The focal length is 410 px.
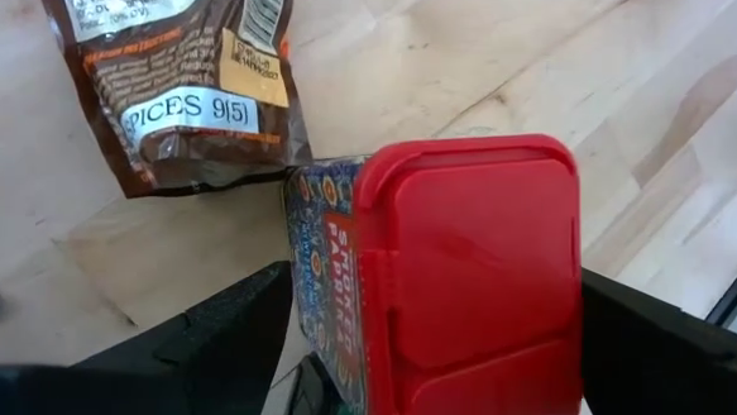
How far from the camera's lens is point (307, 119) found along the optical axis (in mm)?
138

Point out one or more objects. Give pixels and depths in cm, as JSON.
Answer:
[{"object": "brown spice pouch", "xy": [176, 81], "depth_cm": 9.5}]

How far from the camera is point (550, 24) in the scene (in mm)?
171

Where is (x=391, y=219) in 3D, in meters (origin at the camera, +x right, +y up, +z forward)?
(0.004, -0.002, 0.066)

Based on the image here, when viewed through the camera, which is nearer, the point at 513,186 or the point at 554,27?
the point at 513,186

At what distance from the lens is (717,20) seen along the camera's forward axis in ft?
0.69

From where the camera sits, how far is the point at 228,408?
74mm

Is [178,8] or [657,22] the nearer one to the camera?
[178,8]

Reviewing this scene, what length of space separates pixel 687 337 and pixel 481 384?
0.112 feet

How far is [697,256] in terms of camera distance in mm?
218

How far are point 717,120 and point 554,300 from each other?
0.716 ft

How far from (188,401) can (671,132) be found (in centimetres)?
24.1

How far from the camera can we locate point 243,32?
105 mm

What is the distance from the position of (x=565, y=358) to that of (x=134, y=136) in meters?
0.11

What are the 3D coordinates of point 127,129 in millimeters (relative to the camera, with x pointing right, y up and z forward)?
(-58, 19, 99)

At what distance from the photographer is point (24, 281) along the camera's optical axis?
0.375 feet

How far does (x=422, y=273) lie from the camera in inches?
2.68

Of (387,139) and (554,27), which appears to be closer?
(387,139)
